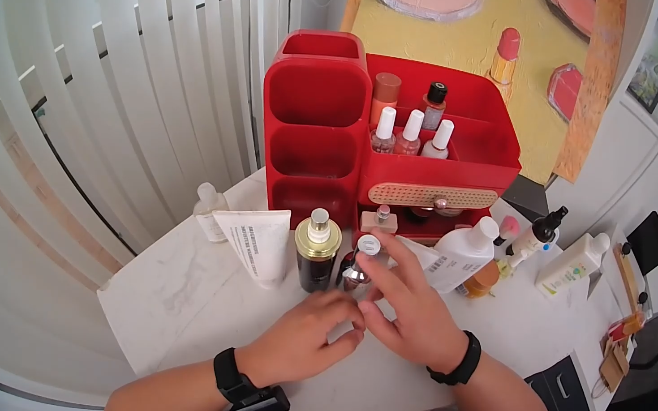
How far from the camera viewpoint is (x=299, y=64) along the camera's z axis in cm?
26.8

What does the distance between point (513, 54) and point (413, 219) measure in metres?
0.698

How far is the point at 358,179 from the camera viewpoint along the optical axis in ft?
1.205

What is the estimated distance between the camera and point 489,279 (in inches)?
13.20

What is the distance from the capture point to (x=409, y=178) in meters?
0.321

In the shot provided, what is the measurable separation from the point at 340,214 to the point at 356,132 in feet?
0.496

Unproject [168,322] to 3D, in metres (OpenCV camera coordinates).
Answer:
(-0.229, 0.169, 0.317)

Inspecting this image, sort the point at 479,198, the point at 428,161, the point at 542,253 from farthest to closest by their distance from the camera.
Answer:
the point at 542,253, the point at 479,198, the point at 428,161

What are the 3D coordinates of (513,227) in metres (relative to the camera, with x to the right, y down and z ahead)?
(0.313, 0.040, 0.393)

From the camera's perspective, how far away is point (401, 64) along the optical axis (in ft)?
1.185

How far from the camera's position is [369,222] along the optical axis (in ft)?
1.129

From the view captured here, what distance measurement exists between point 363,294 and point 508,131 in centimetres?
31.3

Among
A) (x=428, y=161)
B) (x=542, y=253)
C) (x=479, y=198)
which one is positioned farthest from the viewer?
(x=542, y=253)

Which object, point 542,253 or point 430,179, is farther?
point 542,253

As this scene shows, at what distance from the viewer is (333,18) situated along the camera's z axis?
1.175 meters

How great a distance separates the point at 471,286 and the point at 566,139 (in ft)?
2.669

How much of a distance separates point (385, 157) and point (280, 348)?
231mm

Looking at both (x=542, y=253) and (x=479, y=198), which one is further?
(x=542, y=253)

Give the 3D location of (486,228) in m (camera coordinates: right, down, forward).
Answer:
(0.165, 0.026, 0.254)

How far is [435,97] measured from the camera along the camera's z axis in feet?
0.993

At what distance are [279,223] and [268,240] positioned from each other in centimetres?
3.0

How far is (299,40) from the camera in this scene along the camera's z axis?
1.011 ft
